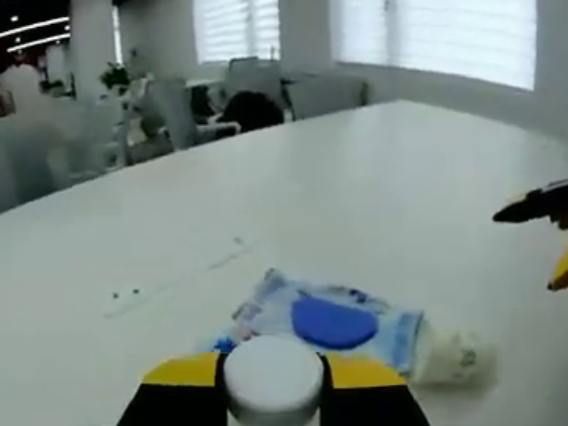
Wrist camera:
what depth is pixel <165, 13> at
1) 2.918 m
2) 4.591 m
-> 2
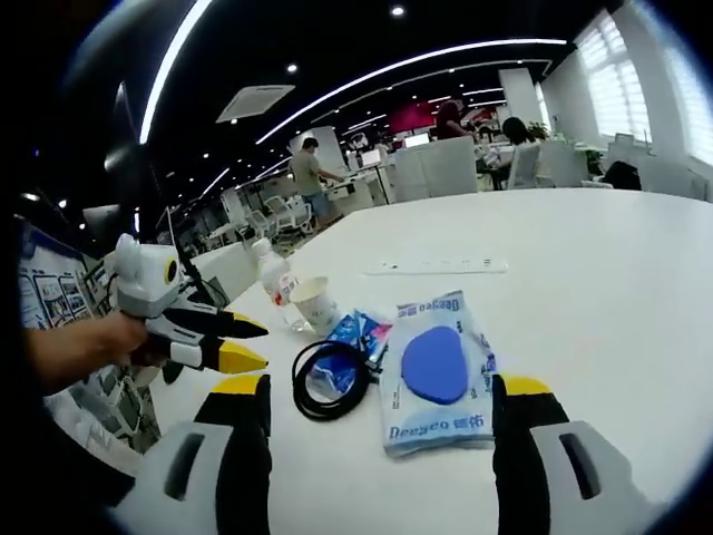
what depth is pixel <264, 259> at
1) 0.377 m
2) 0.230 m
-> 1
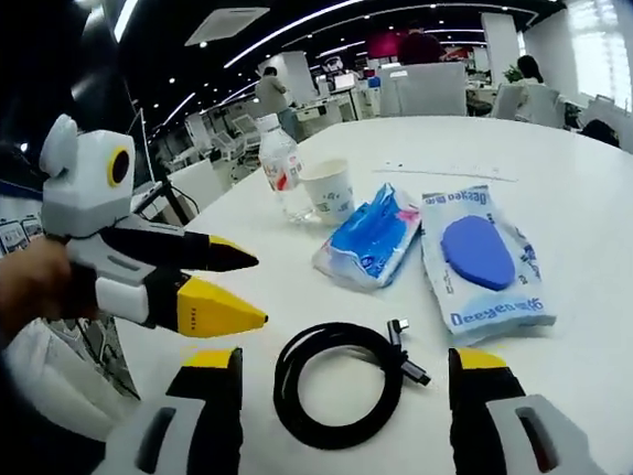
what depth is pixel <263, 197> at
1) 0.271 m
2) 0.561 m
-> 2
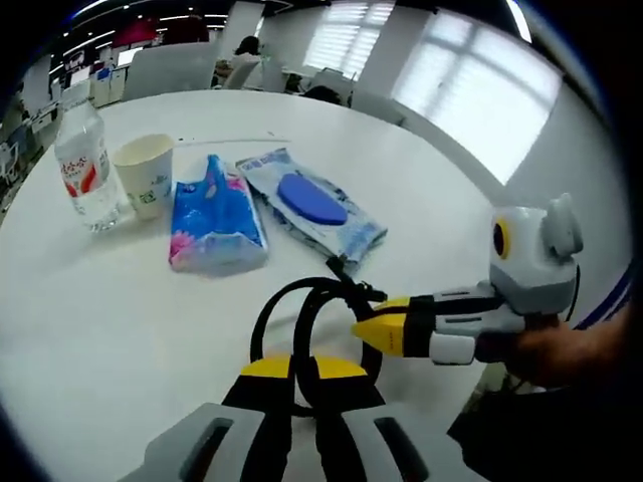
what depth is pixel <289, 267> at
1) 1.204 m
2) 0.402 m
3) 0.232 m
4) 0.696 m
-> 3
